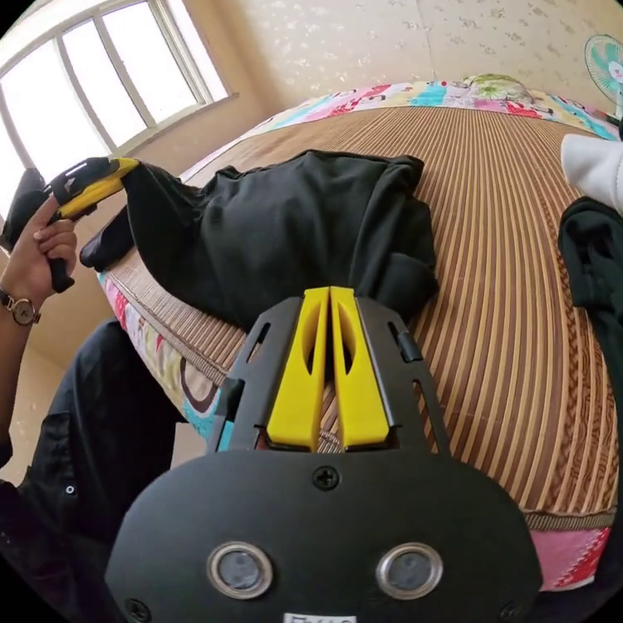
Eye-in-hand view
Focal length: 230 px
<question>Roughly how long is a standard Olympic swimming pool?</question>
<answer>50 metres</answer>
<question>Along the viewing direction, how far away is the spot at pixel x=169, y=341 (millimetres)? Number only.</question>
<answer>216</answer>
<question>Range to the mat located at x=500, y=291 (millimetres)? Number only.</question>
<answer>137</answer>
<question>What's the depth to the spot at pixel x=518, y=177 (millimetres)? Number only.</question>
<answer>196</answer>
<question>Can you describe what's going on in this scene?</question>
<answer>A person wearing a wristwatch is holding a gripper tool that pinches part of a dark garment lying on a bed. The bed has a brown striped mat over colourful bedding, with more clothing off to the right. There's a bright window on the left and a fan in the far right corner.</answer>
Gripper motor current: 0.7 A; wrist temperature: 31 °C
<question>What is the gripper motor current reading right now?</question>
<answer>0.7 A</answer>
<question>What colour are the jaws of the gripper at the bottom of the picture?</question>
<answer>The gripper's jaws are bright yellow.</answer>
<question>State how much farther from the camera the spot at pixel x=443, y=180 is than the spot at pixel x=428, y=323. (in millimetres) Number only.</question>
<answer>91</answer>
